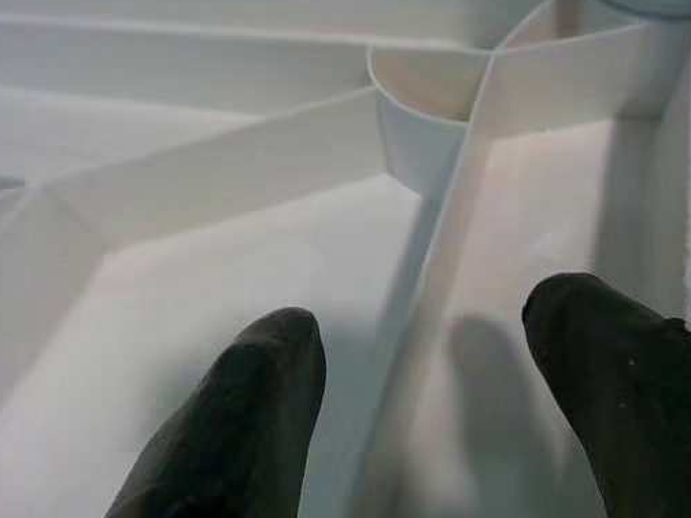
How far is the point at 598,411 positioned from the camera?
77mm

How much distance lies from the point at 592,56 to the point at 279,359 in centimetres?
13.7

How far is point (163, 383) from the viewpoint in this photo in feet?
0.483

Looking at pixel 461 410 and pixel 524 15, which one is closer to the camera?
pixel 461 410

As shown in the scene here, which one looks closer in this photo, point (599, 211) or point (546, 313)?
point (546, 313)

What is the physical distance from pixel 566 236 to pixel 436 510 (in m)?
0.078

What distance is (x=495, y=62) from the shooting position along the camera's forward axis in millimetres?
162

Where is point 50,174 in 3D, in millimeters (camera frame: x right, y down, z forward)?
(-100, -29, 196)

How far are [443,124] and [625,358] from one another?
4.08 inches

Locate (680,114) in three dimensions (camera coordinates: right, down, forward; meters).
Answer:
(0.093, -0.040, 0.149)

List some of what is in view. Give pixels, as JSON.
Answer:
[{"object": "thin rib", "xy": [443, 256]}]

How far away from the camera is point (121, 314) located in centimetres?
16.5

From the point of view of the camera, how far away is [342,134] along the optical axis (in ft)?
0.555

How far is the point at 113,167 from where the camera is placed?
6.81 inches

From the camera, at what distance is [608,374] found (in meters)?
0.073

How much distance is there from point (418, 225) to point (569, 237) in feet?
0.137

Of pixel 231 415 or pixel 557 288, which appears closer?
pixel 231 415

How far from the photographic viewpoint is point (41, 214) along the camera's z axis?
0.173m
